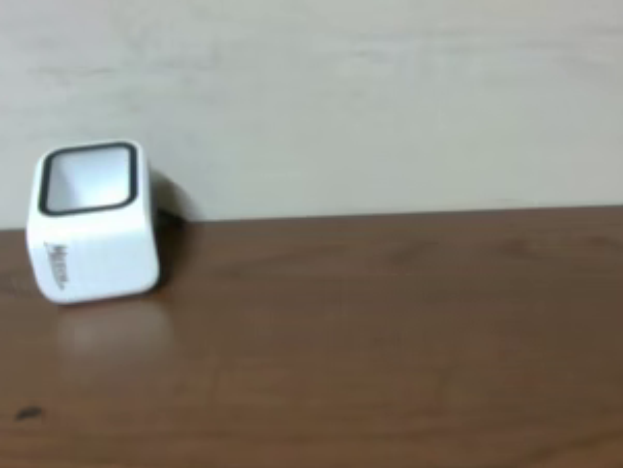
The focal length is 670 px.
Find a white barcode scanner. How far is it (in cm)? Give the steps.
Location: (94, 212)
Endpoints: (27, 230), (154, 213)
Apparent size = √((154 − 27)² + (230 − 213)²) = 128 px
Actual size ≈ 8.7 cm
Depth = focal length × actual size ÷ apparent size = 670 × 8.7 ÷ 128 = 45.5 cm
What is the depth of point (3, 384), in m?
0.415
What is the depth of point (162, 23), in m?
0.527
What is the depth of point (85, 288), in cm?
49.0
